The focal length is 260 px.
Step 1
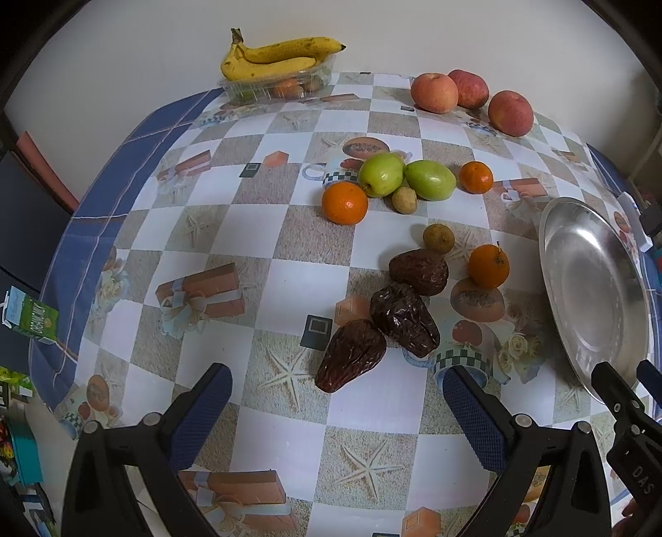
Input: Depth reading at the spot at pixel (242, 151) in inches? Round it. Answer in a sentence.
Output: Looking through the camera, the spot at pixel (242, 151) is about 11 inches away.
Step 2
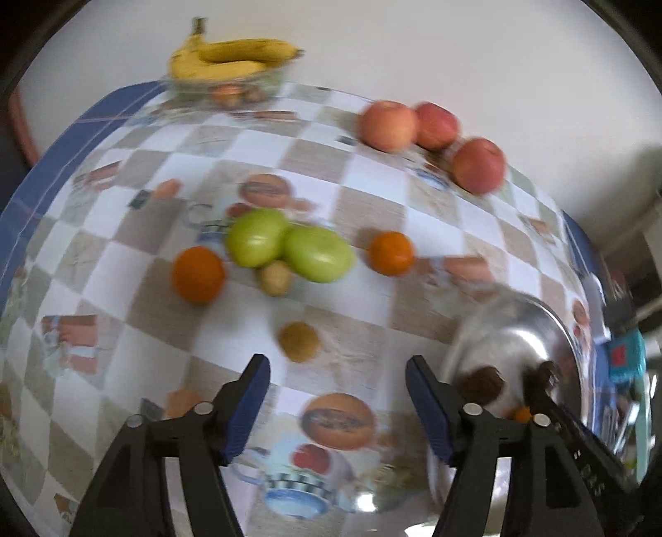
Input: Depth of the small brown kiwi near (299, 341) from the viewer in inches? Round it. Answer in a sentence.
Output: Measured from the camera, the small brown kiwi near (299, 341) is 6 inches away.
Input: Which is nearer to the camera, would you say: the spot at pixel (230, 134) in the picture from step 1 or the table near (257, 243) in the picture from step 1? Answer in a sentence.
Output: Of the spot at pixel (230, 134) in the picture from step 1 and the table near (257, 243) in the picture from step 1, nearest the camera position is the table near (257, 243) in the picture from step 1.
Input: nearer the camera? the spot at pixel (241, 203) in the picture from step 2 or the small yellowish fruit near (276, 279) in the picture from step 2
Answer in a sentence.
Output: Of the spot at pixel (241, 203) in the picture from step 2 and the small yellowish fruit near (276, 279) in the picture from step 2, the one in front from the camera's view is the small yellowish fruit near (276, 279) in the picture from step 2.
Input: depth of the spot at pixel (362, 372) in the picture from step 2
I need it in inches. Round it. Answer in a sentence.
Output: The camera sees the spot at pixel (362, 372) in the picture from step 2 at a depth of 7 inches.
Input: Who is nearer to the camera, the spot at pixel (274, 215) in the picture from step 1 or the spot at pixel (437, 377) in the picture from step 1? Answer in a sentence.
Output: For the spot at pixel (274, 215) in the picture from step 1 versus the spot at pixel (437, 377) in the picture from step 1, closer to the camera is the spot at pixel (437, 377) in the picture from step 1.
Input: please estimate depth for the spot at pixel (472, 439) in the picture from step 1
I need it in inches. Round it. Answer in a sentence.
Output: The depth at the spot at pixel (472, 439) in the picture from step 1 is 3 inches.
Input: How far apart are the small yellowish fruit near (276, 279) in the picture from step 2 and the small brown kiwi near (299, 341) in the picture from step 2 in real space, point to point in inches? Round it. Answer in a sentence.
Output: The 3D distance between the small yellowish fruit near (276, 279) in the picture from step 2 and the small brown kiwi near (299, 341) in the picture from step 2 comes to 2 inches.
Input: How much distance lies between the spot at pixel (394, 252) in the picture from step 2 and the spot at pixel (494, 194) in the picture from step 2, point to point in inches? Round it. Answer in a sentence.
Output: The distance from the spot at pixel (394, 252) in the picture from step 2 to the spot at pixel (494, 194) in the picture from step 2 is 10 inches.
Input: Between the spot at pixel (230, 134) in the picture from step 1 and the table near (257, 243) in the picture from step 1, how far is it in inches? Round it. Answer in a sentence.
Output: The vector from the table near (257, 243) in the picture from step 1 to the spot at pixel (230, 134) in the picture from step 1 has a length of 8 inches.
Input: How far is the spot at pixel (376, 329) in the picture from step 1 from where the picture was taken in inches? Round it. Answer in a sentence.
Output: The spot at pixel (376, 329) in the picture from step 1 lies at roughly 6 inches from the camera.
